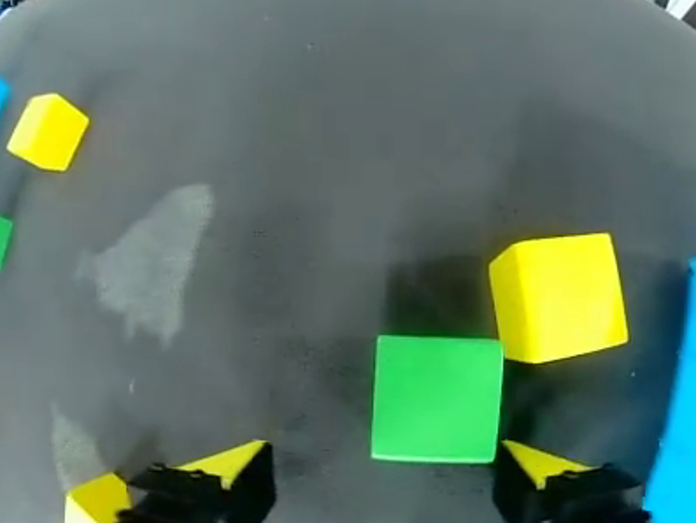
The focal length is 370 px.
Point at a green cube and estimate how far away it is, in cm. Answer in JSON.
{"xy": [439, 401], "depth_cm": 8.0}
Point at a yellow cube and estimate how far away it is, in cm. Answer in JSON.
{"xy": [558, 297], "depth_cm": 8.2}
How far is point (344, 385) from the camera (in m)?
0.11
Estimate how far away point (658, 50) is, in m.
0.12
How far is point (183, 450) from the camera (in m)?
0.11
